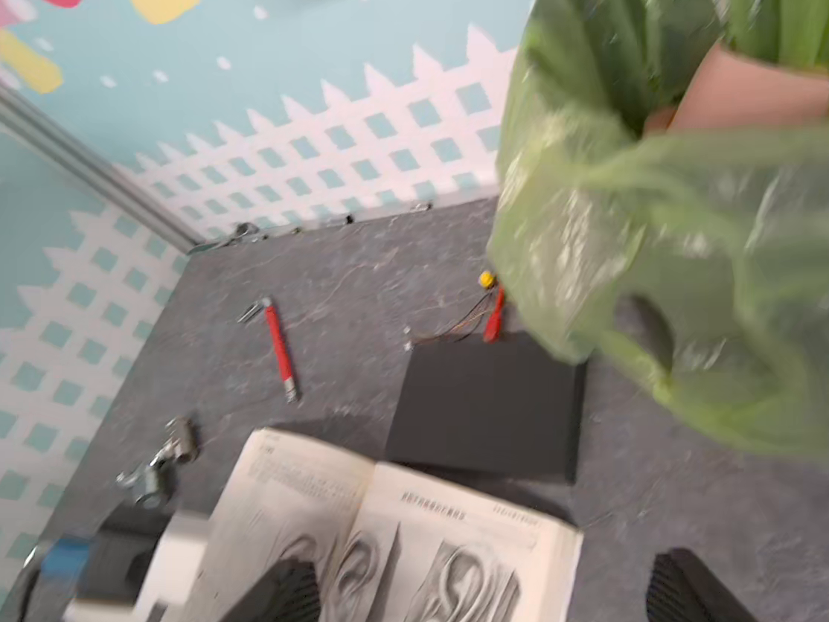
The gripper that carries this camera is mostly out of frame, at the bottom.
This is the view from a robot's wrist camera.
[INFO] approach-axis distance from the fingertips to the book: 18.2 cm
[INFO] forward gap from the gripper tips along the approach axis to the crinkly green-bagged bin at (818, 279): 6.1 cm
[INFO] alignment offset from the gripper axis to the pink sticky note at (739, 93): 12.5 cm right, 6.7 cm up
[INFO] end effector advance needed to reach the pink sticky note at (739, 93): 20.5 cm
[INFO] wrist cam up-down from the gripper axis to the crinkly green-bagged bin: 3.5 cm up
